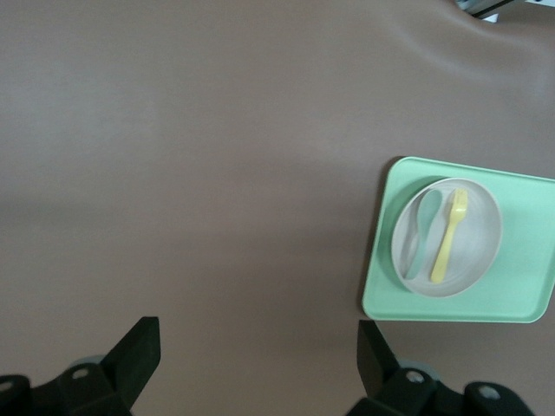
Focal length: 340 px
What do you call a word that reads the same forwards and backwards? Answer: A palindrome
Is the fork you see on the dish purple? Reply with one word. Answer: Yellow
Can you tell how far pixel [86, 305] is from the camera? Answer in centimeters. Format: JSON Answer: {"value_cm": 45.2}
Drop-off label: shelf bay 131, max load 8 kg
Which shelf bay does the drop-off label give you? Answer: The label gives shelf bay 131.
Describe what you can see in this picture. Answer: Two black gripper fingers reach in over a brownish-grey surface, with a mint green tray on the right holding a pale round dish, a green spoon and a yellow fork.
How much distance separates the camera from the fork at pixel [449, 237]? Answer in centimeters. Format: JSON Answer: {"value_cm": 53.2}
